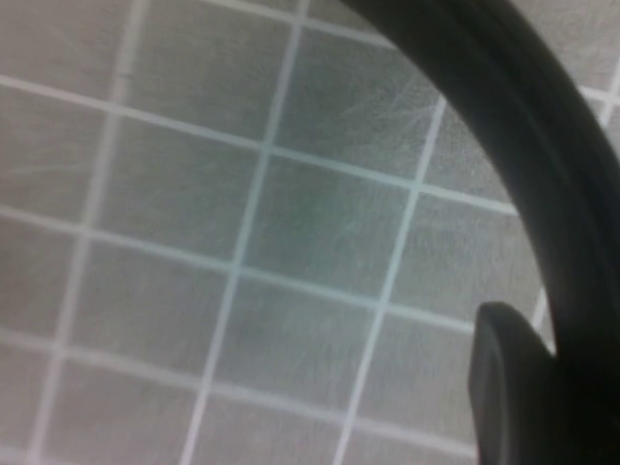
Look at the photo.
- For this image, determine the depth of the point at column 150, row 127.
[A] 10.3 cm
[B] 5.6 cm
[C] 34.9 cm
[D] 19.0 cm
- D
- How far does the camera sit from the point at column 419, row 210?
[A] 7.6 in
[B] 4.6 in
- A
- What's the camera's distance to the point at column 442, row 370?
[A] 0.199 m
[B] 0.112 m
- A
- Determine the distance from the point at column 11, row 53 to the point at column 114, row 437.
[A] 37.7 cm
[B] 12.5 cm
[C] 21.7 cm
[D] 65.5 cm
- B
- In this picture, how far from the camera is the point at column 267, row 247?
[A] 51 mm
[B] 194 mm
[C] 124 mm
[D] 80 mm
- B
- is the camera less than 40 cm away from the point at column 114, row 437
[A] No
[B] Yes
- B
